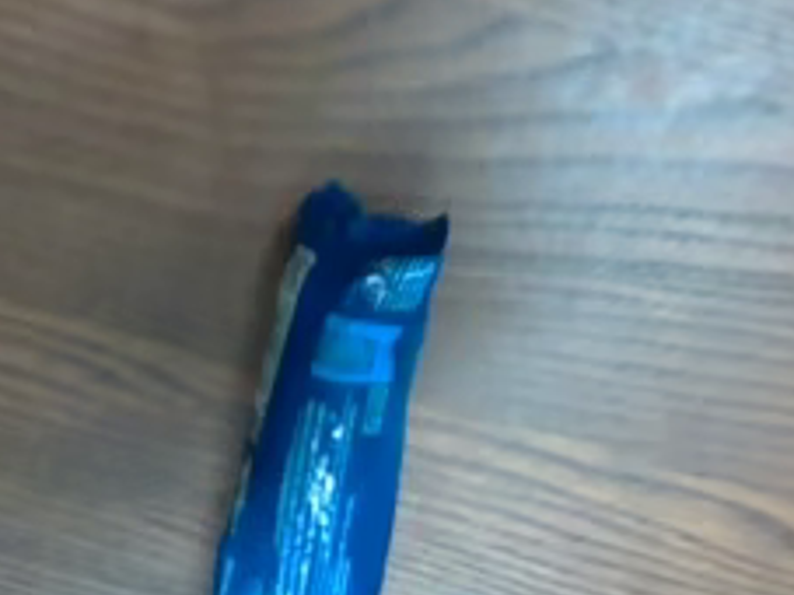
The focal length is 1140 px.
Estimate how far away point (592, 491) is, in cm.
36.0
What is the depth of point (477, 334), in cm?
35.1
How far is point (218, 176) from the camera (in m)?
0.339
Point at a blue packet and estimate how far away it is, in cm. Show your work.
Position in the image: (313, 519)
Opposite edges: (238, 496), (389, 527)
Apparent span = sqrt((389 - 238)**2 + (527 - 496)**2) = 154 px
Real span ~ 4.3 cm
Depth = focal length * real span / apparent span = 1140 * 4.3 / 154 = 31.8 cm
